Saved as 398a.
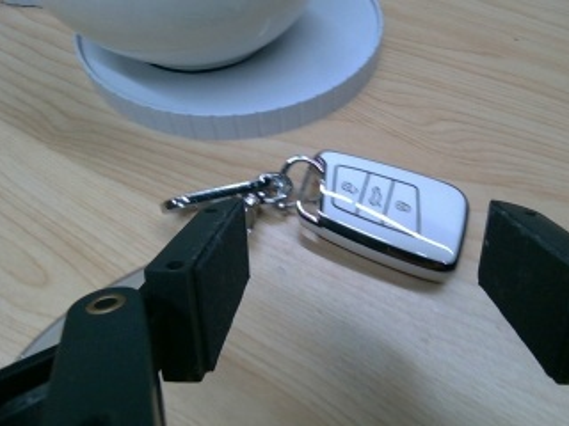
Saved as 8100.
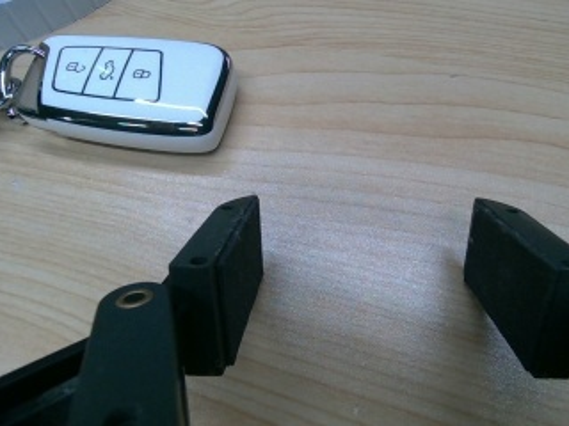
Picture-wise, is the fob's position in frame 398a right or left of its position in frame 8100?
right

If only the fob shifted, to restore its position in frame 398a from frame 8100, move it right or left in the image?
right

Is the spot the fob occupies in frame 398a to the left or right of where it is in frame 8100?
right

